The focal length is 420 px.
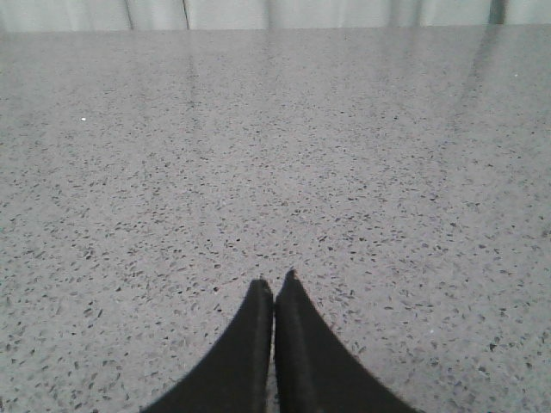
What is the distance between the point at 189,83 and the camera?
1.288 ft

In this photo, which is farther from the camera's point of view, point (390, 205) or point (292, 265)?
point (390, 205)

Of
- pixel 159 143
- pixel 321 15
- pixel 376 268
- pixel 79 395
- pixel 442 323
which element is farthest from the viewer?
pixel 321 15

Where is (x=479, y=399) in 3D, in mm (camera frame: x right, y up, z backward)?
(68, -70, -143)

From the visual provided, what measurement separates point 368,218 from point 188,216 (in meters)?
0.095

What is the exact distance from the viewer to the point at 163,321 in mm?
170

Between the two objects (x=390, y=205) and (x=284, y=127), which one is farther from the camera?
(x=284, y=127)

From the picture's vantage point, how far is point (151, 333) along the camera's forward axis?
0.166 meters

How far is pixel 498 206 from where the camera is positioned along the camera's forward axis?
0.232m

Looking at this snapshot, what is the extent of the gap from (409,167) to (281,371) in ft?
0.638

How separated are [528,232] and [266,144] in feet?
0.532

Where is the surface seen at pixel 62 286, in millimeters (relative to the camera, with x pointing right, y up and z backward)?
(-93, -42, -186)

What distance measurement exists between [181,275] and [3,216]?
0.111 m

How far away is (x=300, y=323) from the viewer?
88 millimetres

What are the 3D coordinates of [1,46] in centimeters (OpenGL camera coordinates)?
(-31.4, 16.4, -48.9)

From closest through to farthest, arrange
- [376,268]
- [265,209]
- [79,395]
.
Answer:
[79,395] → [376,268] → [265,209]

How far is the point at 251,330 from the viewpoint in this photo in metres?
0.085

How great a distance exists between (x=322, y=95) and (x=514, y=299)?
23.4 centimetres

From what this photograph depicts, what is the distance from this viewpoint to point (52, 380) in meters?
0.150

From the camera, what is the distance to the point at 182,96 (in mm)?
366

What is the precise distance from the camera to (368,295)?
18.1 cm

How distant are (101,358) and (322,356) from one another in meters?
0.113
